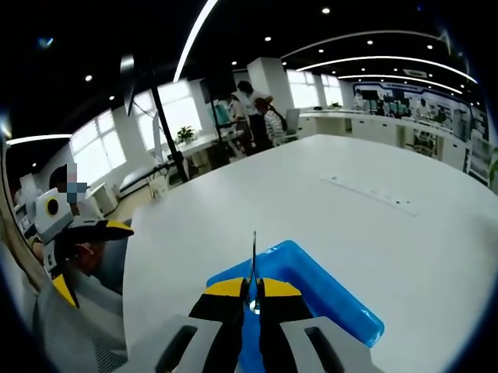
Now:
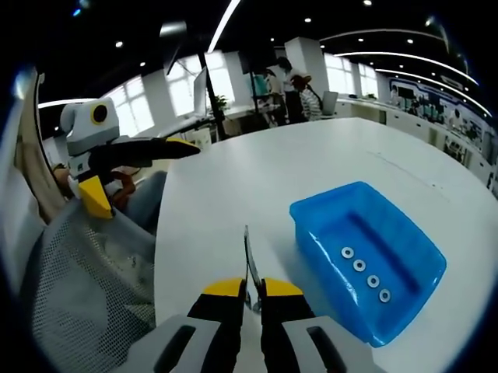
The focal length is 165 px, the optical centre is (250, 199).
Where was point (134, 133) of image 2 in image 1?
[107, 170]
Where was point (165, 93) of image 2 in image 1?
[134, 127]
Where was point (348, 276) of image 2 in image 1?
hidden
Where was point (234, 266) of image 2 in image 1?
hidden
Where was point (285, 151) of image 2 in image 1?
[234, 195]
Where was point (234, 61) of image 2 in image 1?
[198, 90]
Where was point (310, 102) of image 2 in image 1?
[273, 124]
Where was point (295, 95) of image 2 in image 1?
[259, 118]
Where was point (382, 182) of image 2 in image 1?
[333, 218]
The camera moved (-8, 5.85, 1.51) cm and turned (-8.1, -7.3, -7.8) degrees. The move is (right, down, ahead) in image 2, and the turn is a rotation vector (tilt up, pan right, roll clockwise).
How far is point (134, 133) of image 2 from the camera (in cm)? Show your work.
Same point in image 1: (107, 170)
Lens distortion: too large to triangulate
Estimated depth ≈ 312.3 cm
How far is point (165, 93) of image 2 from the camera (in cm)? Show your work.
Same point in image 1: (134, 127)
Lens distortion: too large to triangulate
Estimated depth ≈ 295.3 cm
